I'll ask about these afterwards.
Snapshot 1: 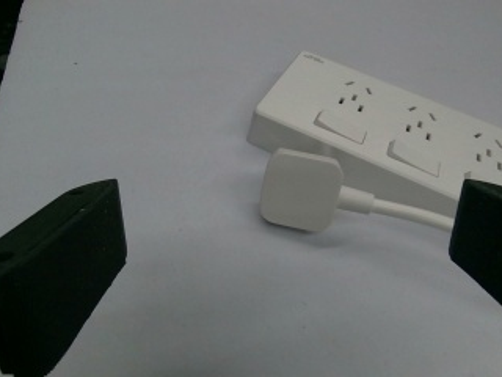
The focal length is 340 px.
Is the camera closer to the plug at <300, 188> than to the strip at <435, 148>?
Yes.
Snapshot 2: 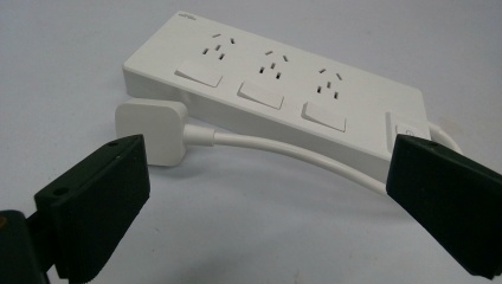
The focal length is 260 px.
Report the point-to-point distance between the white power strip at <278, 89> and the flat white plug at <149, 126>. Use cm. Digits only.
8.9
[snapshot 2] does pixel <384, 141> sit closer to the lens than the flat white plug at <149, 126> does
No.
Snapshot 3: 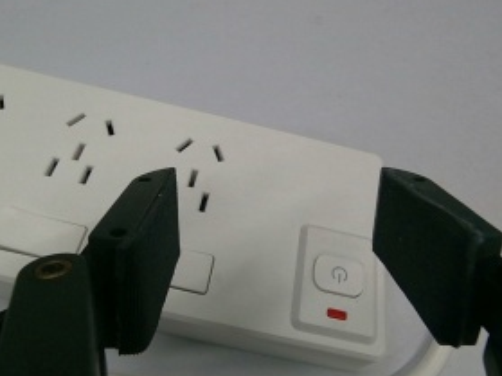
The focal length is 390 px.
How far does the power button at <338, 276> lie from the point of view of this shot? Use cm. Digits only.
13.3
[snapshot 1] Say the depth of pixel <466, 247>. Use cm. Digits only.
8.7
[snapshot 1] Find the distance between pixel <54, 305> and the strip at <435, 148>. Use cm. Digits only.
20.3
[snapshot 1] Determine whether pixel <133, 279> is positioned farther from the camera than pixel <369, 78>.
No.
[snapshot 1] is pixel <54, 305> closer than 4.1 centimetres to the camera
No.
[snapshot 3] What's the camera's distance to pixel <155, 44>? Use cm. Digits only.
21.7
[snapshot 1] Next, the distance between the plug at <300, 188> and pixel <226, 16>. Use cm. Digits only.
22.6
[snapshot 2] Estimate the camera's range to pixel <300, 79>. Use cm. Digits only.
18.9
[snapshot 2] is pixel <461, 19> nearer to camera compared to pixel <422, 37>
No.
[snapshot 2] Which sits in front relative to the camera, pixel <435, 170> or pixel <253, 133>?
pixel <435, 170>
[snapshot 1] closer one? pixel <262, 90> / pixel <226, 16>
pixel <262, 90>
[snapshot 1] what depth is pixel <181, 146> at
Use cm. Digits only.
20.6
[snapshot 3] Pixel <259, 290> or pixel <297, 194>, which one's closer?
pixel <259, 290>
